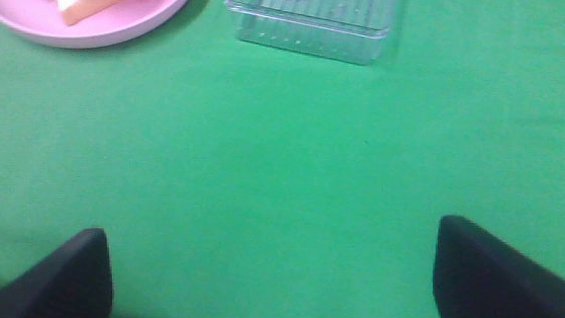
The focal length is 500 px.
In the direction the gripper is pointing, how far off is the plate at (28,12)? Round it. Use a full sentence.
The forward offset of the plate at (28,12) from the gripper's fingertips along the approach axis is 35 cm.
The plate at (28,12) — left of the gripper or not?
yes
